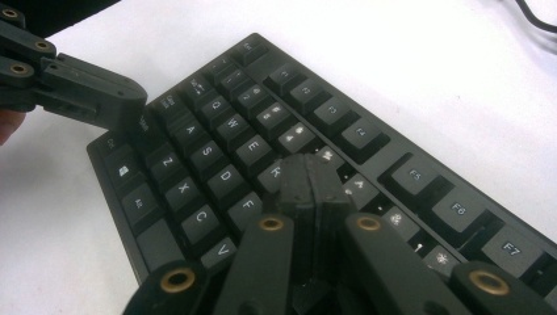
Where along the depth axis is the point at [530, 24], counting from the camera?
[A] 173 millimeters
[B] 247 millimeters
A
Where along the depth axis is the point at [474, 129], counting from the camera?
[A] 1146 millimeters
[B] 573 millimeters
[C] 286 millimeters
[D] 143 millimeters
D
Where along the depth axis is the point at [65, 192], counting from the camera?
[A] 170 millimeters
[B] 288 millimeters
[C] 488 millimeters
A
Where along the depth axis is the point at [501, 47], counting from the camera?
[A] 513 millimeters
[B] 293 millimeters
[C] 168 millimeters
C
